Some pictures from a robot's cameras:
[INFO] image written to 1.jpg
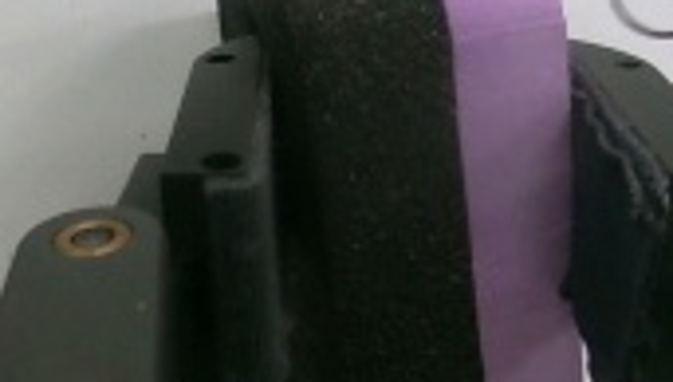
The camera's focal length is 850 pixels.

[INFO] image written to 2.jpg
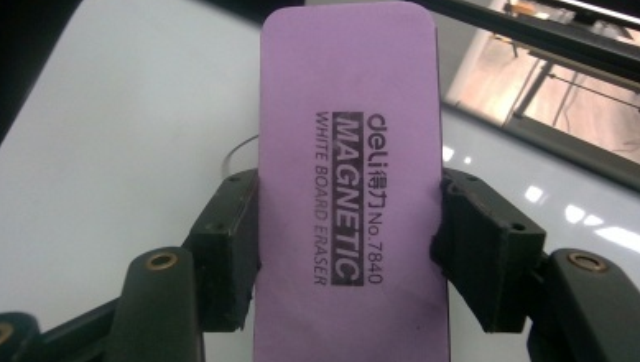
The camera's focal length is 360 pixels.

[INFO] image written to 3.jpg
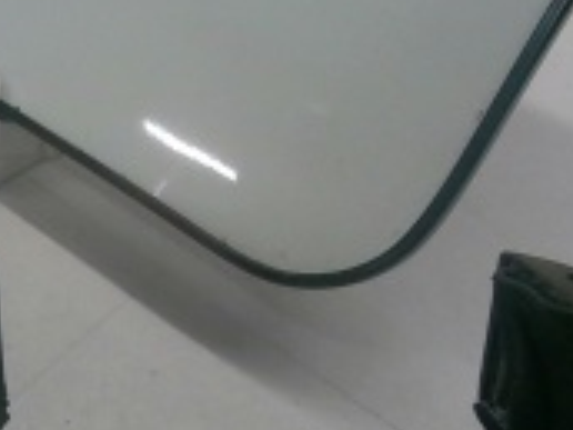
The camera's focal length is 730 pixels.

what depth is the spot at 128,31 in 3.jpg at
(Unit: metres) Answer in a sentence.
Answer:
The depth of the spot at 128,31 in 3.jpg is 0.172 m.
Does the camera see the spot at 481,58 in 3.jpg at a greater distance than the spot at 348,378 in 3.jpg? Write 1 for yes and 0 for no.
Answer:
0
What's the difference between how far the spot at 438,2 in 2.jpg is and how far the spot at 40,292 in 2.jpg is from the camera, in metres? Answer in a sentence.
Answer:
The distance from the camera to the spot at 438,2 in 2.jpg exceeds that to the spot at 40,292 in 2.jpg by 0.771 m.
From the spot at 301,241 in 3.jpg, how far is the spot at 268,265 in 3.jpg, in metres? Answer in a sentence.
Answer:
In the real scene, the spot at 301,241 in 3.jpg and the spot at 268,265 in 3.jpg are separated by 0.009 m, point to point.
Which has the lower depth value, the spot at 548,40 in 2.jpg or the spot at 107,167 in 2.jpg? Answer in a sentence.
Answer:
Between the spot at 548,40 in 2.jpg and the spot at 107,167 in 2.jpg, the lens is nearest to the spot at 107,167 in 2.jpg.
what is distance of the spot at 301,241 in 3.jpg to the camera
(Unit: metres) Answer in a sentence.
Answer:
The z-distance from the camera to the spot at 301,241 in 3.jpg is 0.158 m.
